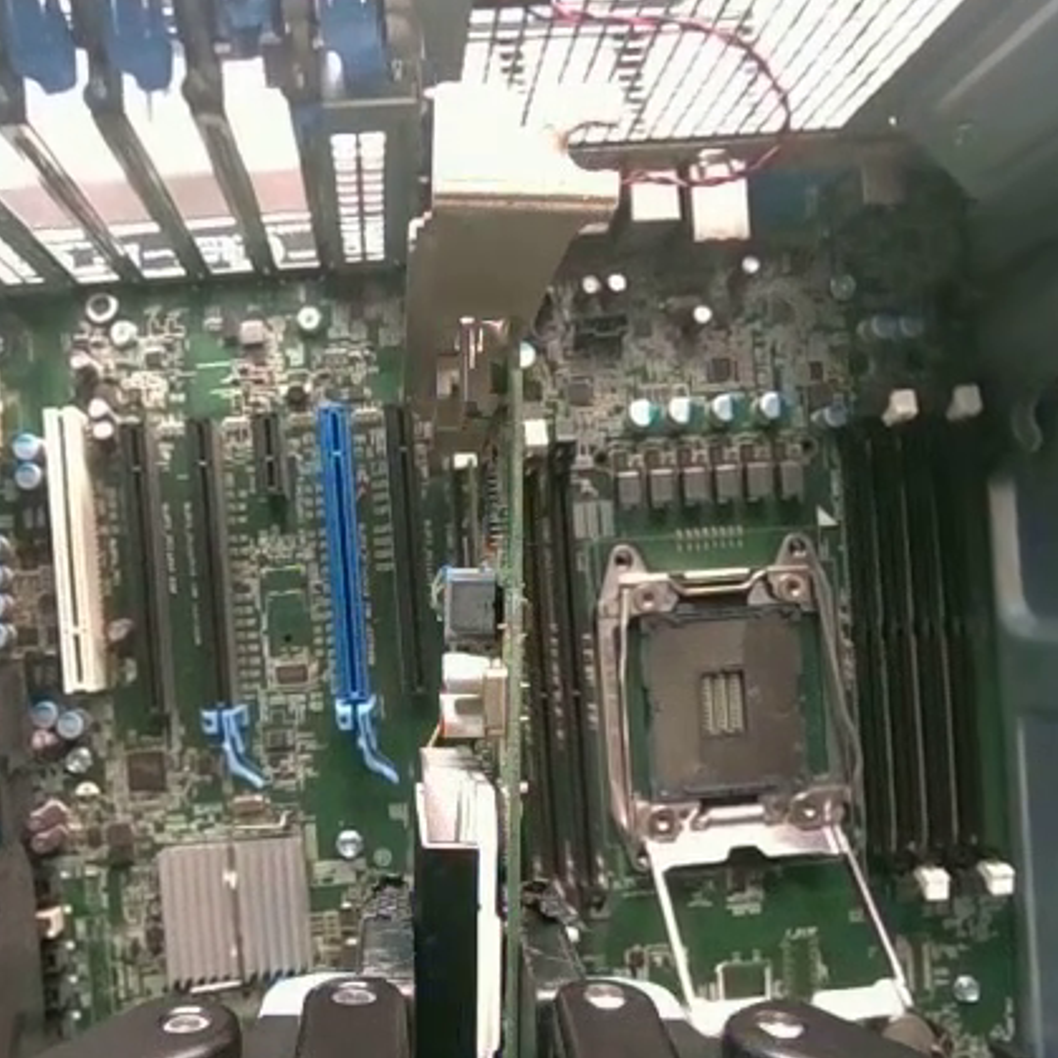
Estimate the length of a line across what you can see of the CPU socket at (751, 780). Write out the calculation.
True span ≈ 8.0 cm
Edge pixels: (613, 807), (856, 761)
Apparent span = √((856 − 613)² + (807 − 761)²) = 247 px
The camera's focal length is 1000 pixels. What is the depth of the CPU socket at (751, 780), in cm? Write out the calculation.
Depth = focal length × true span / apparent span = 1000 × 8.0 / 247 = 32.4 cm
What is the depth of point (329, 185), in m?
0.246
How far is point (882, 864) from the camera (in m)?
0.308
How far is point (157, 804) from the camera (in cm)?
31.1
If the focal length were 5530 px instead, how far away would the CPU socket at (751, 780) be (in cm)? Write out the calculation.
Depth = focal length × true span / apparent span = 5530 × 8.0 / 247 = 179.1 cm
